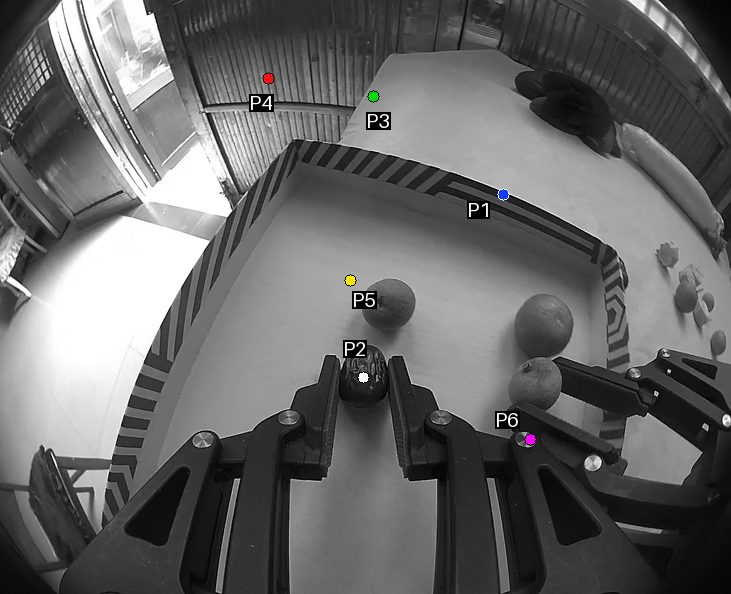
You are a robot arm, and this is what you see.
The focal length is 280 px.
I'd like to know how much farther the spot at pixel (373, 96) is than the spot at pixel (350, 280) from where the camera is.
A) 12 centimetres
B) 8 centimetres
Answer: A)
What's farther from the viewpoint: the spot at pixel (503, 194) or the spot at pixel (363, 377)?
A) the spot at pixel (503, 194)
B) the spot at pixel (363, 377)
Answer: A)
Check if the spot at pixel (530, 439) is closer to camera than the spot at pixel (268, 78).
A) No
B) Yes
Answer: B)
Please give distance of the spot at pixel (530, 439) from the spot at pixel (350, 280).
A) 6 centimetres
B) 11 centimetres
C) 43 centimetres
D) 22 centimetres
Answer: B)
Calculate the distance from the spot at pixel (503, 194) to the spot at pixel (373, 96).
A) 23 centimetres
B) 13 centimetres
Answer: A)
